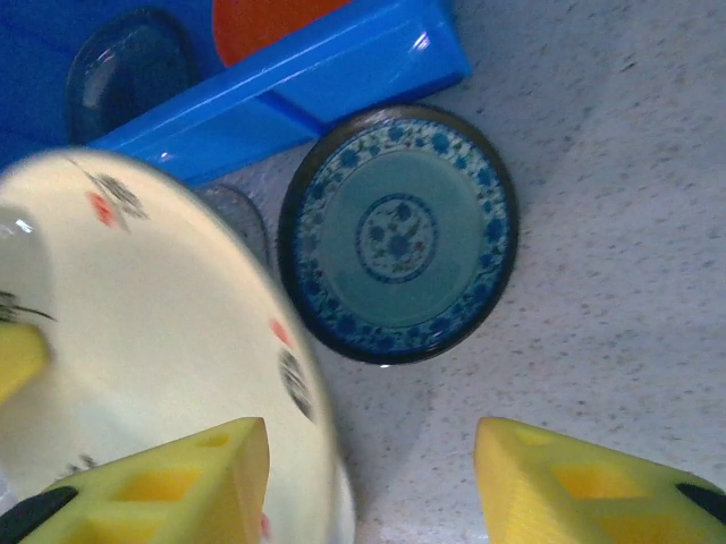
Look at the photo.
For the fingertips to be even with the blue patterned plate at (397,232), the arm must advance 182 mm.
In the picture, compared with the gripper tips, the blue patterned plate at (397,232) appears higher.
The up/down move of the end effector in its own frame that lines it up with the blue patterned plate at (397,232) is 22 mm down.
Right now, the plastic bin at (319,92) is 200 mm from the gripper tips.
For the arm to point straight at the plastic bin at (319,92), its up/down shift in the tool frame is 56 mm up.
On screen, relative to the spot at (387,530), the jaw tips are higher.
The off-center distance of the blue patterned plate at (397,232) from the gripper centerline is 17 mm right.
